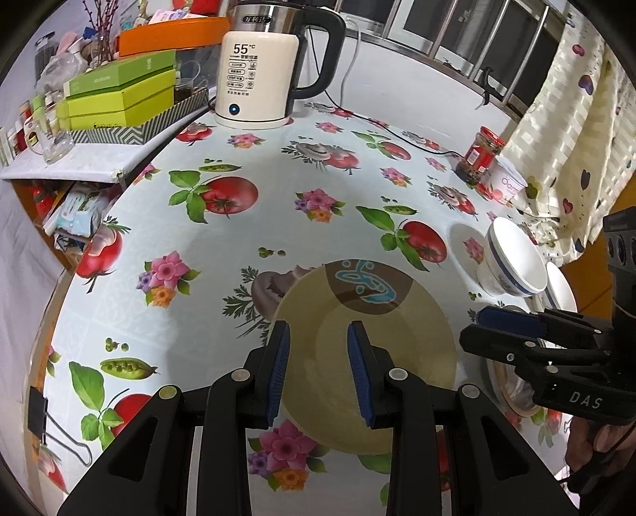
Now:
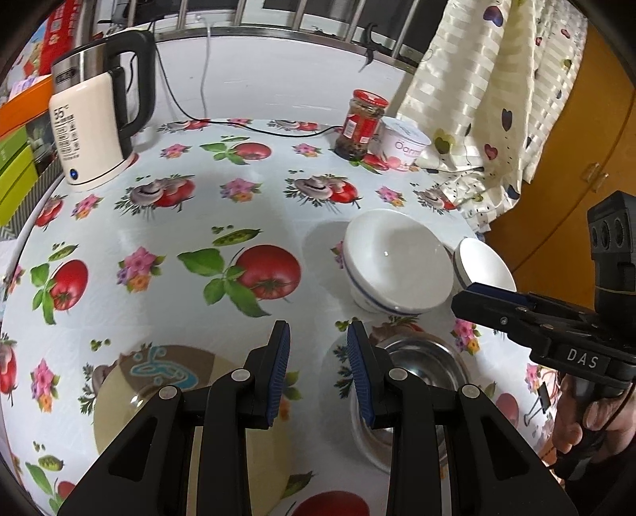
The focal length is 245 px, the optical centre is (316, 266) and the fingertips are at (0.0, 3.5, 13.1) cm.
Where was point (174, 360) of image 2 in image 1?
[379, 275]
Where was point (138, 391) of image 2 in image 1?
[337, 294]
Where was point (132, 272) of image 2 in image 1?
[312, 205]
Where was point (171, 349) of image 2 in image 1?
[378, 266]
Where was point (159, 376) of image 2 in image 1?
[362, 285]
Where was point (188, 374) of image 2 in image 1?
[388, 289]
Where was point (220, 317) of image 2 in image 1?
[395, 262]
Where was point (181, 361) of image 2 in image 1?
[384, 277]
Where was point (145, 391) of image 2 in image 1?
[344, 296]
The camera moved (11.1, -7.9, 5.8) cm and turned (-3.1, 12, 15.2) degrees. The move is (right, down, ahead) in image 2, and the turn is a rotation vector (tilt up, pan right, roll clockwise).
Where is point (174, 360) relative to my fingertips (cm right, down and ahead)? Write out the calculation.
Same point in image 1: (379, 275)
Lens distortion: too large to triangulate
Estimated depth ≈ 14.5 cm
Right of the camera ≈ -10.2 cm
Down from the camera ≈ 6.7 cm
From the fingertips = (right, down, depth) − fingertips = (-10.2, 6.7, 14.5) − (0.0, 3.5, 13.1) = (-10.2, 3.2, 1.4) cm
Between the fingers? no
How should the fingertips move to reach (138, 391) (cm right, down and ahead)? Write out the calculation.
Same point in image 1: (337, 294)
Lens distortion: too large to triangulate
Estimated depth ≈ 12.5 cm
Right of the camera ≈ -12.8 cm
Down from the camera ≈ 9.0 cm
From the fingertips = (right, down, depth) − fingertips = (-12.8, 9.0, 12.5) − (0.0, 3.5, 13.1) = (-12.8, 5.5, -0.6) cm
Between the fingers? no
